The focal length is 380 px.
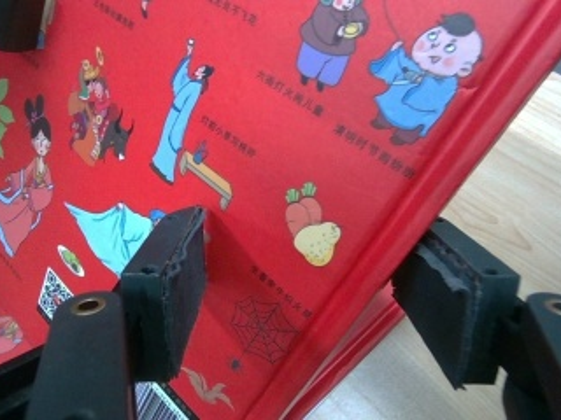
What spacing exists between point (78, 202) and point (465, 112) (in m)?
0.126

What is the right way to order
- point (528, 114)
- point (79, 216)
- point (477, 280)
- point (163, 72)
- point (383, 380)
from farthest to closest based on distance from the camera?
point (528, 114)
point (383, 380)
point (79, 216)
point (163, 72)
point (477, 280)

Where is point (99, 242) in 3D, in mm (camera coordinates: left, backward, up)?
(59, -122, -11)

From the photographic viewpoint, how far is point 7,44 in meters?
0.121

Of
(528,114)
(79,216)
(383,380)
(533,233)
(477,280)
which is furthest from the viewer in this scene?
(528,114)

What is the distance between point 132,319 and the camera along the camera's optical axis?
0.066 m

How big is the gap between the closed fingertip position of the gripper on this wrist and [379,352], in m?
0.131

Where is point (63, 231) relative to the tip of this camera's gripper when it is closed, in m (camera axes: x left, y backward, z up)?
(0.083, -0.022, -0.001)

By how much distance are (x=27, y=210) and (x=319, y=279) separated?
5.16 inches

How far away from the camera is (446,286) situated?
0.070 meters

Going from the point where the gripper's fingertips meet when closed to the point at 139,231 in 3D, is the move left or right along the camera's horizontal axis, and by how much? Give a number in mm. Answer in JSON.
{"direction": "left", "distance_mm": 49}

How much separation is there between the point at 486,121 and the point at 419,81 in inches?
0.49

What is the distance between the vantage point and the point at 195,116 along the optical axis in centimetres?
10.2

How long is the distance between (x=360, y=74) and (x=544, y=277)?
9.27 inches

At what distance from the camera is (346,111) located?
0.072 metres

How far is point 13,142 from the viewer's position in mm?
146

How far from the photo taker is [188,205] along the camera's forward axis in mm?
100

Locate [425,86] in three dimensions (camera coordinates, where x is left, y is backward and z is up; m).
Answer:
(-0.024, -0.064, 0.021)

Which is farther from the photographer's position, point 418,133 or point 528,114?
point 528,114

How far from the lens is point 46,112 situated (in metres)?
0.134

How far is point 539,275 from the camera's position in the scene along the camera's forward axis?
0.789 feet

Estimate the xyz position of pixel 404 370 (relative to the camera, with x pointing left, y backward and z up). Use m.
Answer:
(-0.066, -0.206, -0.086)

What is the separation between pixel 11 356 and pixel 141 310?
15.8cm

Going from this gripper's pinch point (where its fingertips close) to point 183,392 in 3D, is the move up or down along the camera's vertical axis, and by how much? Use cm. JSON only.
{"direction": "down", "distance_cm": 4.6}

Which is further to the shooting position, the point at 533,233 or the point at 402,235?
the point at 533,233

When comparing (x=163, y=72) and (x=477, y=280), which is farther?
(x=163, y=72)

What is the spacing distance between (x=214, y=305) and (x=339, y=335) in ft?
0.103
